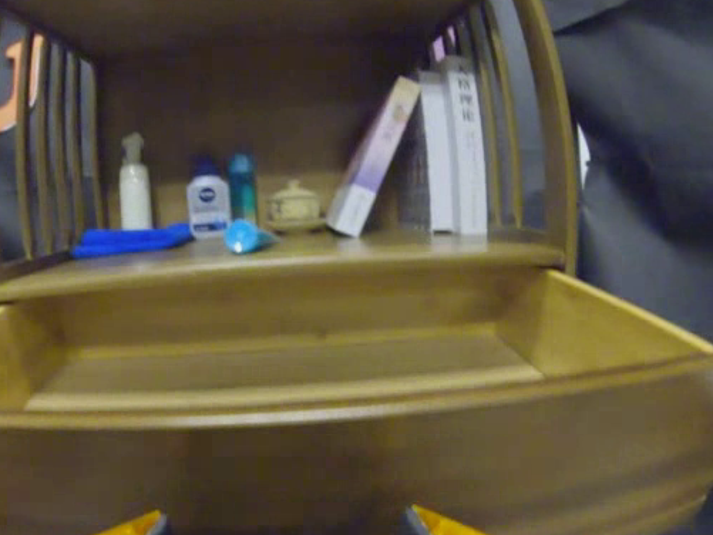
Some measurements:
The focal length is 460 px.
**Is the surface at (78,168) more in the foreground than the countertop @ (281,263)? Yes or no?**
no

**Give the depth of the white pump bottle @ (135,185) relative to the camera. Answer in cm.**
roughly 61.0 centimetres

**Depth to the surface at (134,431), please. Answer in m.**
roughly 0.116 metres

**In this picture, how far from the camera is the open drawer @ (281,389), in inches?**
roughly 14.6 inches

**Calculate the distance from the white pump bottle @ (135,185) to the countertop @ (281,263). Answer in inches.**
roughly 15.1 inches

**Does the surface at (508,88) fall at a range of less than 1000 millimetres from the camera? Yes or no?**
yes

